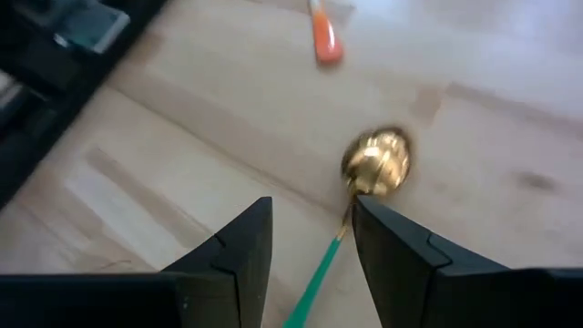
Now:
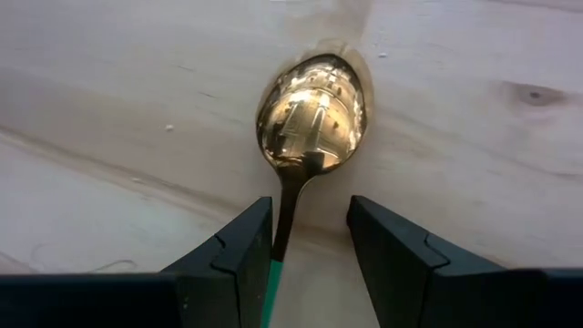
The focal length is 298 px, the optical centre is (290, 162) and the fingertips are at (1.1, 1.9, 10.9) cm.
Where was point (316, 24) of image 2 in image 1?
[403, 109]
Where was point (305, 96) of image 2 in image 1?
[375, 150]
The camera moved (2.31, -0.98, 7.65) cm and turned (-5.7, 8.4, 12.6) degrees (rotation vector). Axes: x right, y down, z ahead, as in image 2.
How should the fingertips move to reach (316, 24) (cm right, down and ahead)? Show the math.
Same point in image 1: (403, 109)
Lens distortion: small
With the camera's turn undone = (403, 109) rotated by (5.7, -8.4, -12.6) degrees = (341, 62)
Disparity in y = 62 - 24 = 38 px
Pixels from centre = 62 - 162 = -100 px
Depth = (focal length · move down - pixels from centre · move ahead) / disparity = (298 · (-0.98) - (-100) · 7.65) / 38 = (-292.04 - (-765)) / 38 = 472.96 / 38 = 12.4 cm
Right of the camera = (x - centre x) · depth / focal length = (316 - 290) · 12.4 / 298 = 1.1 cm
Down from the camera = (y - centre y) · depth / focal length = (24 - 162) · 12.4 / 298 = -5.7 cm
From the fingertips = (right, down, depth) - fingertips = (1.1, -5.7, 12.4) - (1.1, 1.9, 10.9) = (0.0, -7.6, 1.5) cm
Would the fingertips close on that exact spot? no
